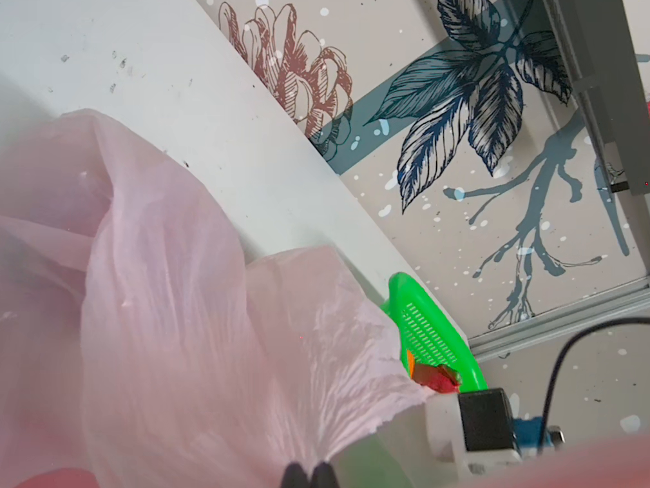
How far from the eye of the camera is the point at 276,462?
12.2cm

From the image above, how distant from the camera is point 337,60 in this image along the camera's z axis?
624mm

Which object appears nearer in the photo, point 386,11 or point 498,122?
point 386,11

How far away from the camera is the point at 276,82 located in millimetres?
639

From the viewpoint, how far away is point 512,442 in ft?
0.803

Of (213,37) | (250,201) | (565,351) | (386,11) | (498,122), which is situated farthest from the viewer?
(565,351)

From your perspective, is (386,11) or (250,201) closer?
(250,201)

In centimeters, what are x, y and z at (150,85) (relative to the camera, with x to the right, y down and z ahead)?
(-16.6, -14.1, 40.1)

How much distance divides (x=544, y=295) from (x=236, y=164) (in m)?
0.770

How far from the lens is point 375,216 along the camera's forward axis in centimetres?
81.2

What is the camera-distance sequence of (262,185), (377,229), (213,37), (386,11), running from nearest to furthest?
(262,185) < (213,37) < (386,11) < (377,229)

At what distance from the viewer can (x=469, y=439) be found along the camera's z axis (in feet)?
0.800

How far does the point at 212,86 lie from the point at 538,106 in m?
0.495

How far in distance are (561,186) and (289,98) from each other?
495mm

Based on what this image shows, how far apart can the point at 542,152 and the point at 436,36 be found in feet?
0.892

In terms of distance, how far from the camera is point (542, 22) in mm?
599

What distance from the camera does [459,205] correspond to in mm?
806

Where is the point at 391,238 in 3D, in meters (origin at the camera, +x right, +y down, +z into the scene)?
(0.127, -0.011, 0.852)

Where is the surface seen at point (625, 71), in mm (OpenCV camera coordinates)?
(310, -168, 461)

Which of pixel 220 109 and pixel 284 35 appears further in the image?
pixel 284 35

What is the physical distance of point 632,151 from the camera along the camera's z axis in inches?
20.91

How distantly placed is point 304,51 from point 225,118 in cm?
19.1

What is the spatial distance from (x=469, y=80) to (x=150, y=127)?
47.8cm
